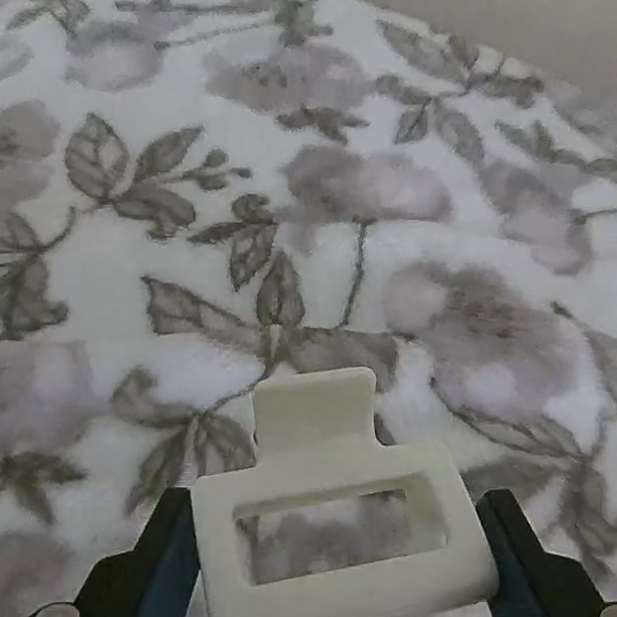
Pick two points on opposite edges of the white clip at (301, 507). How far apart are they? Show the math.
Physical size ≈ 5.1 cm
Endpoints: (196, 528), (459, 477)
Size in the image = √((459 − 196)² + (528 − 477)²) = 268 px
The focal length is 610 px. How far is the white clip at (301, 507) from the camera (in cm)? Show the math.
Distance from the camera = focal length × physical size ÷ size in the image = 610 × 5.1 ÷ 268 = 11.6 cm
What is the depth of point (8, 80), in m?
0.240
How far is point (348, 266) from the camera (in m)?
0.217
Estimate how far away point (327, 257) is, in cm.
21.7
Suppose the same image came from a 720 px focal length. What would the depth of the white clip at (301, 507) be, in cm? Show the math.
Distance from the camera = focal length × physical size ÷ size in the image = 720 × 5.1 ÷ 268 = 13.7 cm
